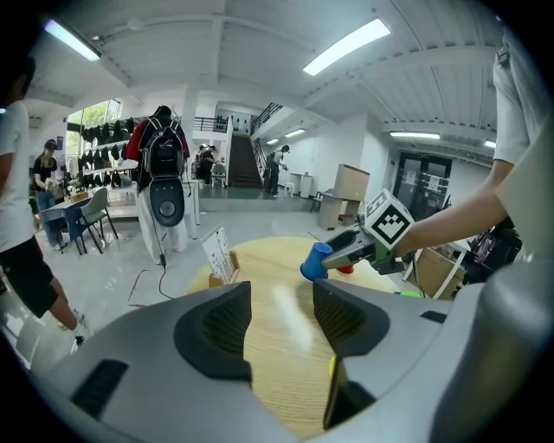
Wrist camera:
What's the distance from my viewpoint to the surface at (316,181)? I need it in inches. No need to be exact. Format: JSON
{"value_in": 151}
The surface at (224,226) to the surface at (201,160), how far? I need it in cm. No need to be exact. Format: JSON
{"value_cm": 259}
